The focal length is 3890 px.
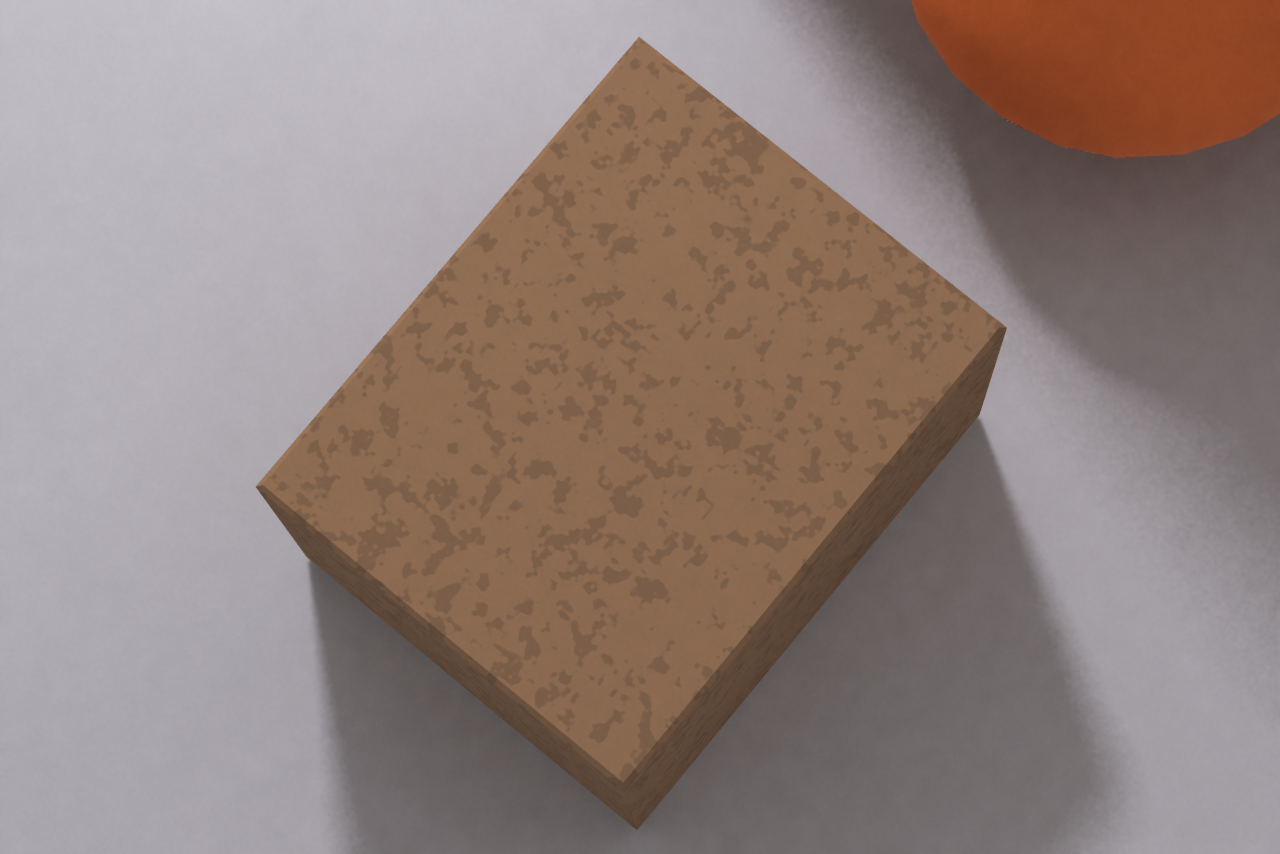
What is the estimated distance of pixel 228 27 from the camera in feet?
2.09

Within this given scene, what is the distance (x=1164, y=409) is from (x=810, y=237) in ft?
0.29

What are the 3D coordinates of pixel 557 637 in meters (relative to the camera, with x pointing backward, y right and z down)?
(-0.548, -0.012, 0.030)

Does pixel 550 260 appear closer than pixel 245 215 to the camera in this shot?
Yes

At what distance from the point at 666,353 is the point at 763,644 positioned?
0.05 meters

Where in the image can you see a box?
(637, 431)

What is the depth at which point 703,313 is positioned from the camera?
21.88 inches

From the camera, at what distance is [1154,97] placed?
0.58 meters

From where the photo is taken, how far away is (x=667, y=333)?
55.5cm

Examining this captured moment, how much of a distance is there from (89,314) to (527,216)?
101 millimetres

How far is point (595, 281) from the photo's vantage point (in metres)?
0.56

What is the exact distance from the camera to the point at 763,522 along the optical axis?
0.55m

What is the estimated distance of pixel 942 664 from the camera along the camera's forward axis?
61.4 cm

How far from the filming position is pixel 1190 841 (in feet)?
1.99

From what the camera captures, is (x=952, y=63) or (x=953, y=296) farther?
(x=952, y=63)

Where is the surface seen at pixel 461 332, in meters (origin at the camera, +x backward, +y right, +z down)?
(-0.556, -0.026, -0.014)

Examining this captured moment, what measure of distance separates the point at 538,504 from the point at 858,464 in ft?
0.15
